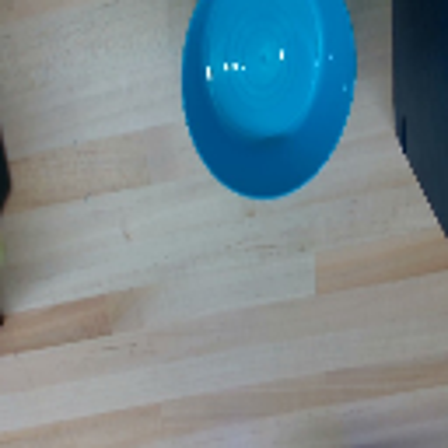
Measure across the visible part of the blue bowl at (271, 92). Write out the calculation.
Real span: about 11.2 cm
Opposite edges: (183, 99), (351, 99)
Span in pixels = 351 - 183 = 168 px
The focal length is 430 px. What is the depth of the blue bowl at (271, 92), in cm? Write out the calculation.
Distance = focal length * real span / span in pixels = 430 * 11.2 / 168 = 28.7 cm
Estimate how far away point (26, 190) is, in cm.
33.3
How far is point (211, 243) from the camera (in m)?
0.350
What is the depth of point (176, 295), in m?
0.367
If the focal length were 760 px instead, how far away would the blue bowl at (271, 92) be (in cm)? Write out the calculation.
Distance = focal length * real span / span in pixels = 760 * 11.2 / 168 = 50.7 cm
